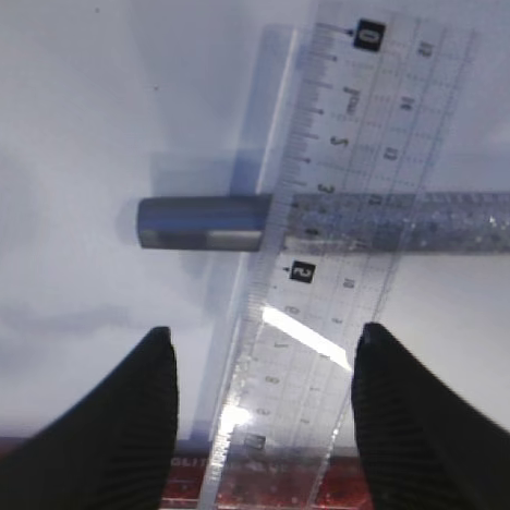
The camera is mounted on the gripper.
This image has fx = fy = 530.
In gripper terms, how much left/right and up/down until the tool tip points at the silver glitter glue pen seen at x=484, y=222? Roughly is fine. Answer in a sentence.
Aligning the claw with the silver glitter glue pen seen at x=484, y=222 in the end effector's frame takes 48 mm to the right and 26 mm up.
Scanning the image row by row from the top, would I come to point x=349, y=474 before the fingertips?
No.
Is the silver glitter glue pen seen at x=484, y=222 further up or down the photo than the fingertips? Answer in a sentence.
In the photo, the silver glitter glue pen seen at x=484, y=222 appears further up.
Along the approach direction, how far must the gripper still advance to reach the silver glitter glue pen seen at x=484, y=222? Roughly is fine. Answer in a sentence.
Looking down the gripper's axis, the fingertips are behind the silver glitter glue pen seen at x=484, y=222 by 5 mm.
